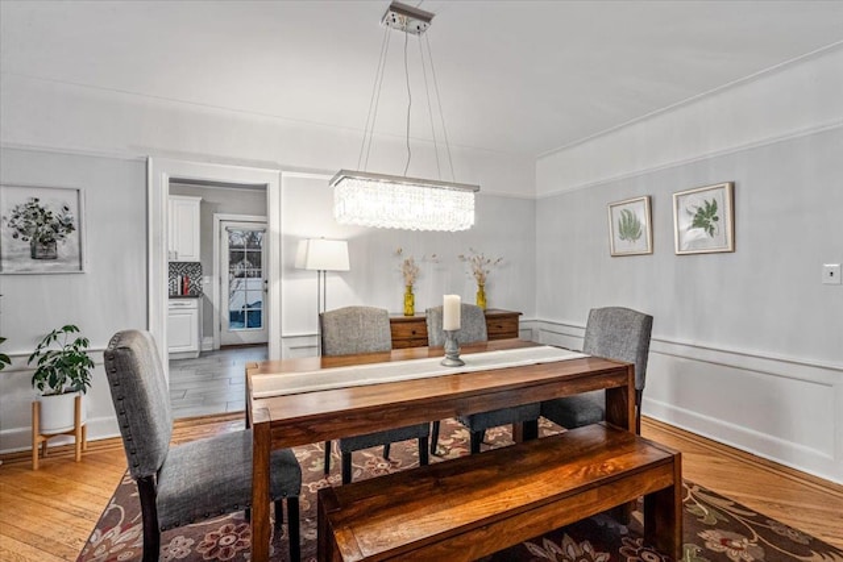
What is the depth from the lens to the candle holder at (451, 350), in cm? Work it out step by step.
Opposite edges: (447, 330), (453, 367)
True size across the line of sight ≈ 19.7 cm
Size in pixels = √((453 - 447)² + (367 - 330)²) = 37 px
Focal length ≈ 410 px
Distance = focal length · true size / size in pixels = 410 · 19.7 / 37 = 218.3 cm
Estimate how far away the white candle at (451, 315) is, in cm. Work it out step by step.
Opposite edges: (451, 294), (451, 331)
True size across the line of sight ≈ 18.4 cm
Size in pixels = 331 - 294 = 37 px
Distance = focal length · true size / size in pixels = 410 · 18.4 / 37 = 203.9 cm
